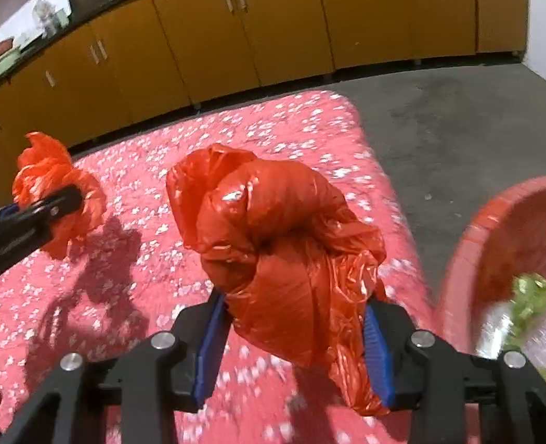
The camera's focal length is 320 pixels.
For this image, is the red basket @ (493, 226) less than 9 in away from the camera?
[a] Yes [b] No
[a]
Depth-wise, which is further back, point (301, 345) or point (448, 357)?
[a] point (448, 357) [b] point (301, 345)
[b]
What is the distance between the camera and point (472, 128)?
[a] 70.8 in [b] 39.2 in [c] 21.7 in
[b]
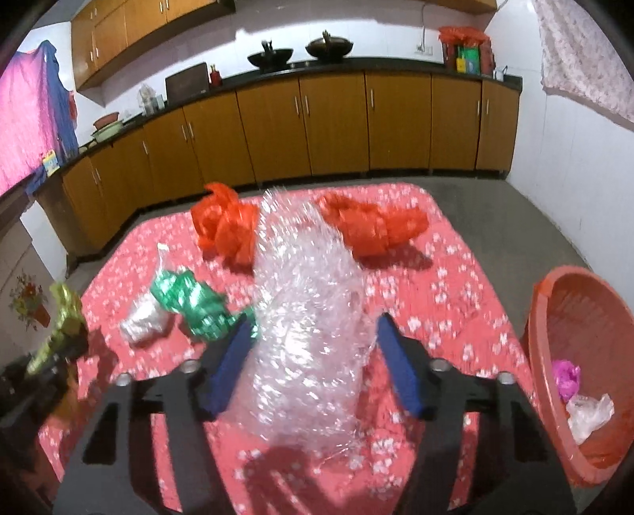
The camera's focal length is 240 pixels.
For this image, is point (258, 147) less than 41 in away from the camera?
[a] Yes [b] No
[b]
Depth-wise, which is further back, point (449, 97) or point (268, 232)?
[a] point (268, 232) [b] point (449, 97)
[b]
What is the distance between the camera and point (245, 112)?
[a] 198.1 in [b] 98.4 in [c] 48.9 in [d] 398.8 in
[c]
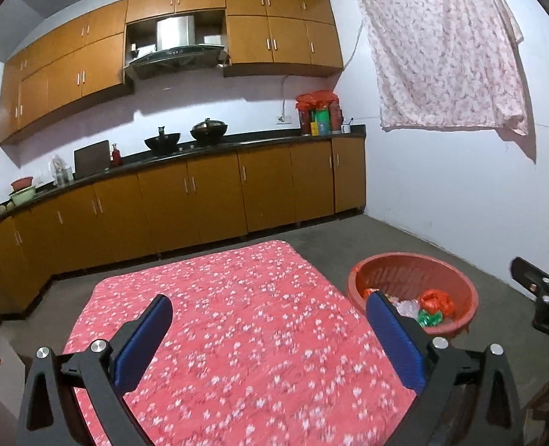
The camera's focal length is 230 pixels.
For this image, is point (367, 328) less than 30 in away from the camera?
[a] No [b] Yes
[b]
Depth-wise, which is further back, the floral-clothed table @ (240, 323) or point (306, 145)?
[a] point (306, 145) [b] the floral-clothed table @ (240, 323)
[a]
What is the distance between the camera and point (423, 222)?
[a] 30.6 in [b] 58.6 in [c] 112.2 in [d] 214.6 in
[b]
